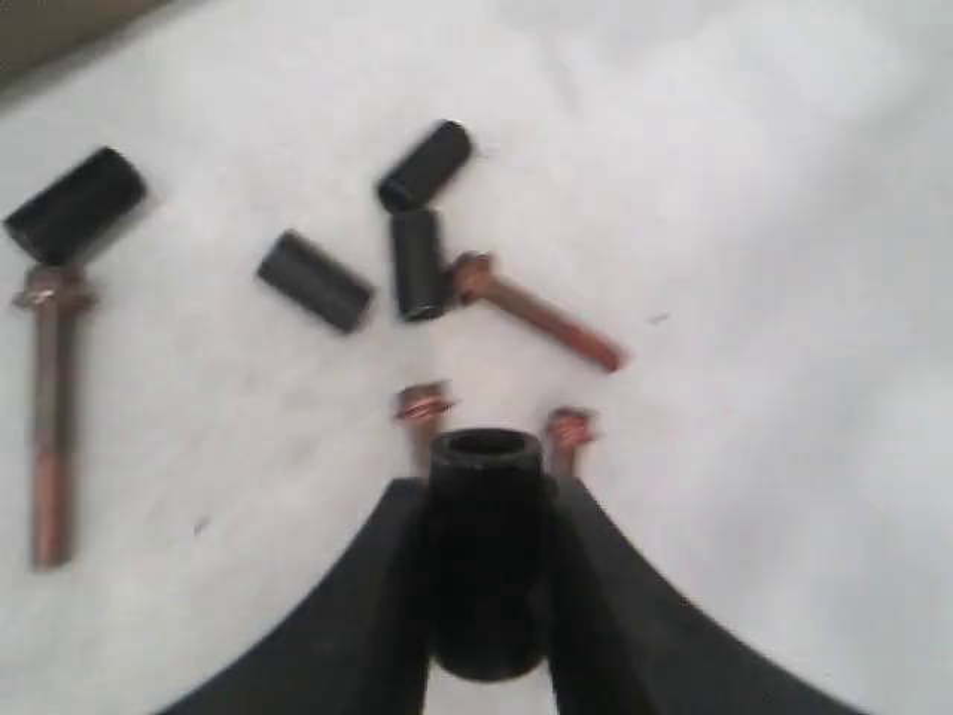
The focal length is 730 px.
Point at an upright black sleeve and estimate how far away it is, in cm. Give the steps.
Location: (486, 574)
Opposite edges: (481, 681), (488, 430)
Apparent span = √((488 - 481)² + (681 - 430)²) = 251 px
Real span ≈ 3.6 cm
Distance from the camera = focal length × real span / apparent span = 730 × 3.6 / 251 = 10.5 cm
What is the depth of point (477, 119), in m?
0.354
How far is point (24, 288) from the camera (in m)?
0.246
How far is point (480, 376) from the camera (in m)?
0.311
